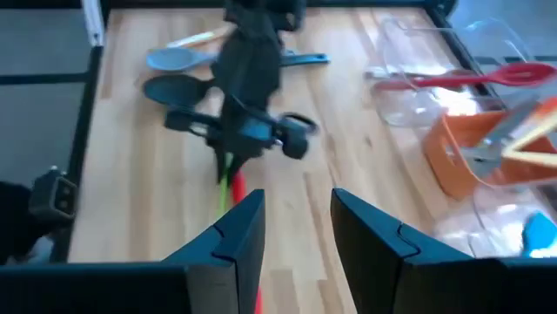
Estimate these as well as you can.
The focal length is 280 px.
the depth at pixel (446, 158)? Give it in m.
0.425 metres
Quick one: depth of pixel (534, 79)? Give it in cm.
44.7 centimetres
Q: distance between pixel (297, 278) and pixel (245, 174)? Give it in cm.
16.4 centimetres
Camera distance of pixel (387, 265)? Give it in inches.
2.6 inches
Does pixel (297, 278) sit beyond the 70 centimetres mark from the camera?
No
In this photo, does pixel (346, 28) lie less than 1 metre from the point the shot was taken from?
Yes
